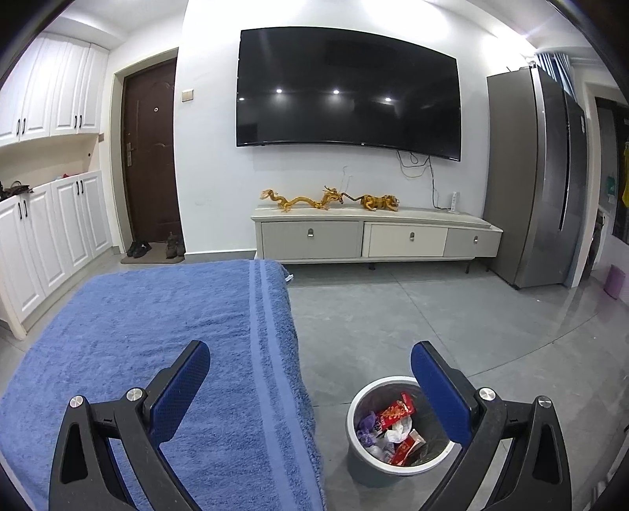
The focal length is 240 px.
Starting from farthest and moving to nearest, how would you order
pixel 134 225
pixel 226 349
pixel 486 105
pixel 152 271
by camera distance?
pixel 134 225 → pixel 486 105 → pixel 152 271 → pixel 226 349

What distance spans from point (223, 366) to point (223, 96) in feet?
5.328

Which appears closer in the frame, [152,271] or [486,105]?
[152,271]

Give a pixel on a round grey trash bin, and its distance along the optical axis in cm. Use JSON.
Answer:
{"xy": [356, 440], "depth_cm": 37.1}

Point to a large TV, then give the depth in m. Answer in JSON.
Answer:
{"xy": [346, 90], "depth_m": 1.175}

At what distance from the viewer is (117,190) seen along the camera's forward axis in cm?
176.1

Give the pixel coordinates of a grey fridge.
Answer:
[543, 177]

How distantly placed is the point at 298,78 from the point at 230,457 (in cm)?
166.3

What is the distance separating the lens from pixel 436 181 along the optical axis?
1537 millimetres

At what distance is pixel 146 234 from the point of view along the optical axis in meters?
2.158

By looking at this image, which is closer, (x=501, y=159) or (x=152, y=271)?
(x=152, y=271)

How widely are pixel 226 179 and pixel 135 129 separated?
1513 mm

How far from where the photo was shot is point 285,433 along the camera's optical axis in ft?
0.694

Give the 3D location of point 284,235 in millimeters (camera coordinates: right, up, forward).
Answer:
(-152, 214, 1343)

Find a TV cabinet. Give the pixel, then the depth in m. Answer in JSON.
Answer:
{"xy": [374, 236], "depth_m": 1.401}

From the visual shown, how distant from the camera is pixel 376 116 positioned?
49.68 inches

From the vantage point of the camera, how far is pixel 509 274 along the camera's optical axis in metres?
1.396

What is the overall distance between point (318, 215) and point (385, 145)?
0.671m

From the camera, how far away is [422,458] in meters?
0.404

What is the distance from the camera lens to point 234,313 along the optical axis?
15.69 inches

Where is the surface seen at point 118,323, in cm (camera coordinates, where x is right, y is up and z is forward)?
(-37.2, -9.6, 34.9)
